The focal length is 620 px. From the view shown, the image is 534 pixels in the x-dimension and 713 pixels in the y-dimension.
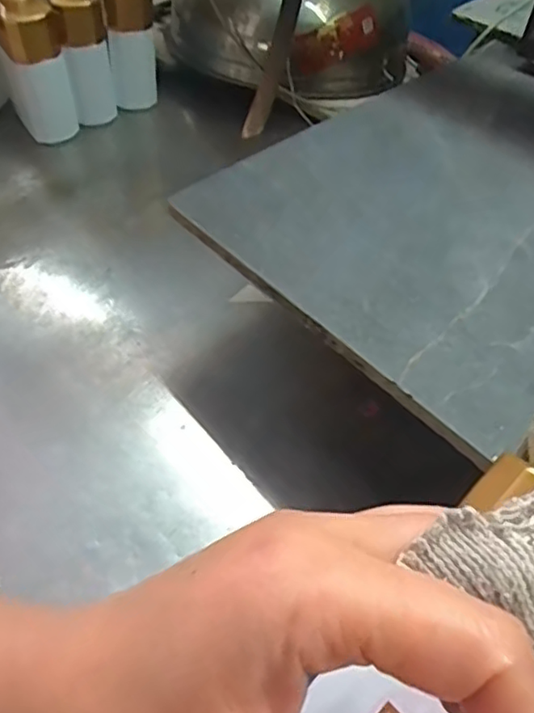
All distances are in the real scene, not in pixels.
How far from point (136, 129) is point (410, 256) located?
43.2 cm

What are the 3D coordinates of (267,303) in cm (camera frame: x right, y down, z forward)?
(0.1, -4.6, 53.6)

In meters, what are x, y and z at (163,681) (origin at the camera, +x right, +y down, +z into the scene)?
(-0.020, 0.064, 0.122)

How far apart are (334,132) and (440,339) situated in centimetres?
21.2

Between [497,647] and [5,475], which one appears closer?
[497,647]

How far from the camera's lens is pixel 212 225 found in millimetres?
413

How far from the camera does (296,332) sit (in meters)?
0.507

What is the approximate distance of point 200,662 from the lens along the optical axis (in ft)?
0.396

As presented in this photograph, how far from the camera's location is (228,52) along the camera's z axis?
2.302 ft

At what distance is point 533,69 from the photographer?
1.789ft

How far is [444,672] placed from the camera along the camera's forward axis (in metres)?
0.116

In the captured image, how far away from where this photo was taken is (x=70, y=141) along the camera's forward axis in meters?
0.658

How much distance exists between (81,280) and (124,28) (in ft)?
0.910

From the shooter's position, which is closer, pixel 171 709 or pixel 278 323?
pixel 171 709

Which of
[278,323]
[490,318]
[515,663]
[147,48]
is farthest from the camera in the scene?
[147,48]

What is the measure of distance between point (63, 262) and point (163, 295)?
0.106 m

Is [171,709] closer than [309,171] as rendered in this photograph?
Yes

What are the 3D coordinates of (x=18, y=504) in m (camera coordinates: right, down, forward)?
(-0.173, 0.102, 0.425)

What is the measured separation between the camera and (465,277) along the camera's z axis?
1.293 ft

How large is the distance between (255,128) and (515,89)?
238mm

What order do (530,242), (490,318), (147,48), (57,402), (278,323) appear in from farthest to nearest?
(147,48), (278,323), (57,402), (530,242), (490,318)

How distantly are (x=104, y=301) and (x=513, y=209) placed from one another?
33.3cm

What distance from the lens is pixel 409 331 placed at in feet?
1.186
